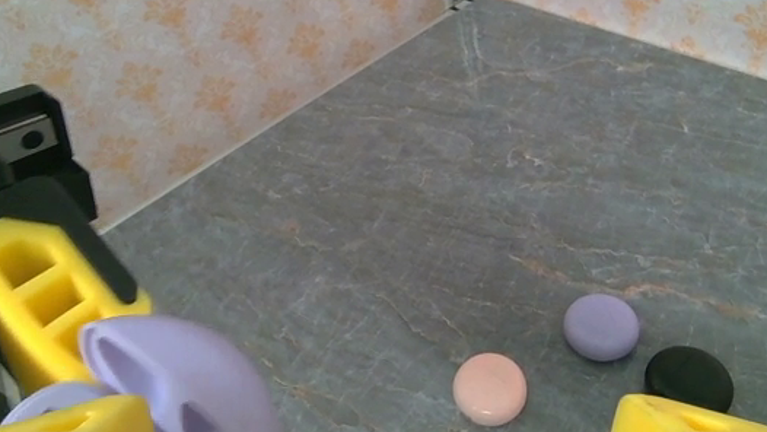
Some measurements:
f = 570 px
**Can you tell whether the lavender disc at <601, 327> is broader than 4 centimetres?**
yes

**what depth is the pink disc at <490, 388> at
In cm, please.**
about 37.7 centimetres

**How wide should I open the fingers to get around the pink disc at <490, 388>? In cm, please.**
about 4.8 centimetres

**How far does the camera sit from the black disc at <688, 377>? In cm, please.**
about 35.1 centimetres

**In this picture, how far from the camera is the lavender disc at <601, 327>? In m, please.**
about 0.387 metres

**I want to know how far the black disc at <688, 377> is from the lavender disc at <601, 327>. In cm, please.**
about 5.9 centimetres

